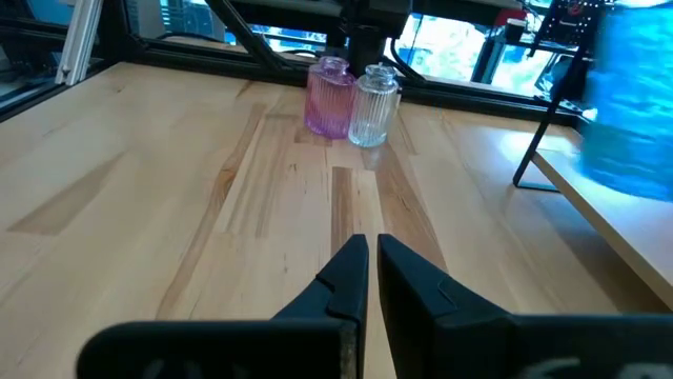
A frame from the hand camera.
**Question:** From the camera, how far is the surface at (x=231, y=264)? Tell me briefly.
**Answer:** 22.7 cm from the camera.

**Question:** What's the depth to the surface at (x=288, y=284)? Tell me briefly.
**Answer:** About 22.1 cm from the camera.

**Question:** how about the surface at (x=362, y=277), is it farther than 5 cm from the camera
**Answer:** yes

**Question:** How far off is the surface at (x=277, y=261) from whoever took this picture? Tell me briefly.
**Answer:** 23.5 cm from the camera.

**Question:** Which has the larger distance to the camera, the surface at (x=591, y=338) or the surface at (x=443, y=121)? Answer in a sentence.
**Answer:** I'd go with the surface at (x=443, y=121).

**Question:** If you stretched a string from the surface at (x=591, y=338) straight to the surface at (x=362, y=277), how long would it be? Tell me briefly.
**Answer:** About 4.5 cm.

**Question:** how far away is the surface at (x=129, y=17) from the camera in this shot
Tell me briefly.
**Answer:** About 48.9 cm.

